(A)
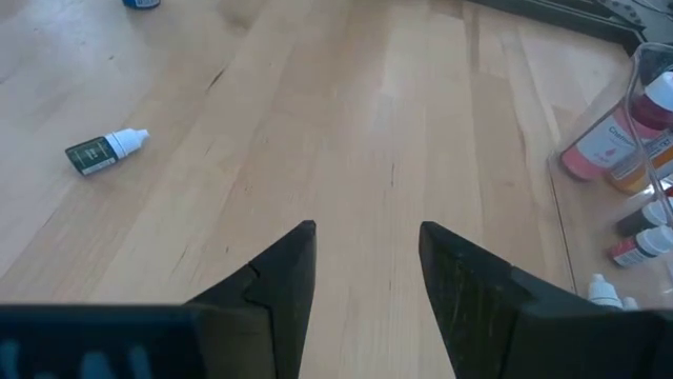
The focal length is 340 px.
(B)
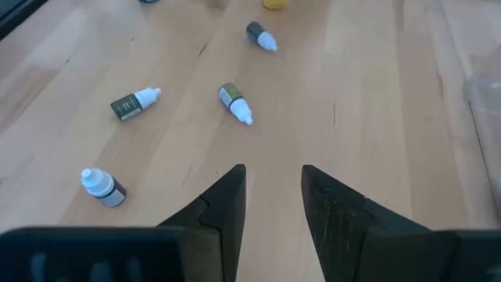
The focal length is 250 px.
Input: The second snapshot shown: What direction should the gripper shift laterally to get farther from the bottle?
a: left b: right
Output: b
